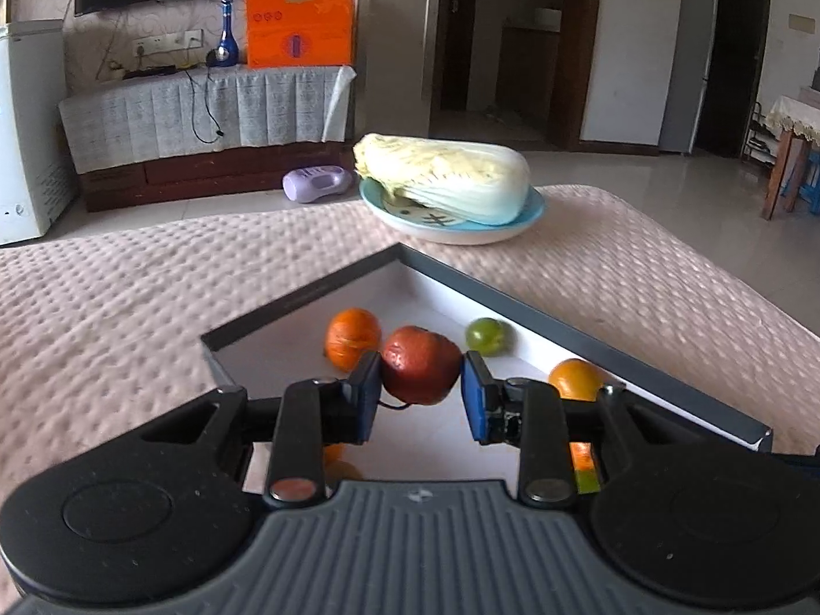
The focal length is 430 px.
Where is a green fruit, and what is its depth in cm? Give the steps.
Pixel: (487, 336)
Edge pixels: (490, 317), (490, 357)
Span in pixels = 357 - 317 = 40 px
True span: about 2.7 cm
Depth = focal length * true span / span in pixels = 430 * 2.7 / 40 = 29.0 cm
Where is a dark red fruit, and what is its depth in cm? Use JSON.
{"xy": [420, 363], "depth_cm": 13.6}
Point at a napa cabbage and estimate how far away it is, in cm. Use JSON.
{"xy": [447, 175], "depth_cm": 43.7}
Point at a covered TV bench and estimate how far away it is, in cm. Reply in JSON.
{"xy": [209, 112], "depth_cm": 143.6}
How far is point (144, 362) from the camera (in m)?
0.26
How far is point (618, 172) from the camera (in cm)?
242.2
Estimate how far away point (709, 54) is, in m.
2.56
